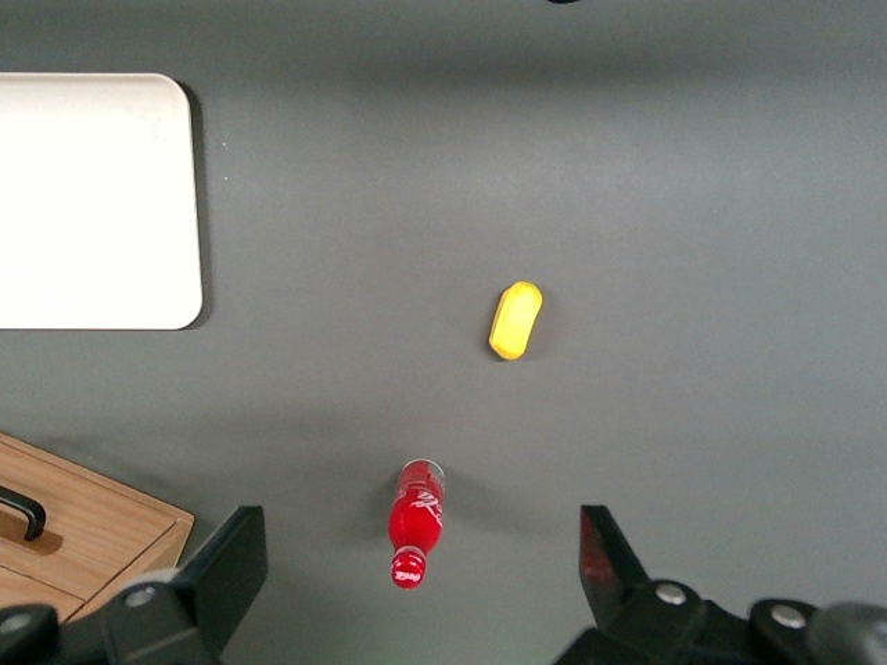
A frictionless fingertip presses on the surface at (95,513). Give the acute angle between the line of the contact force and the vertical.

83 degrees

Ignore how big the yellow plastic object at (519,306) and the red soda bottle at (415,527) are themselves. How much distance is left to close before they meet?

144 mm

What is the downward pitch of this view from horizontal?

82 degrees

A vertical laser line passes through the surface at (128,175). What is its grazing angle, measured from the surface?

90 degrees

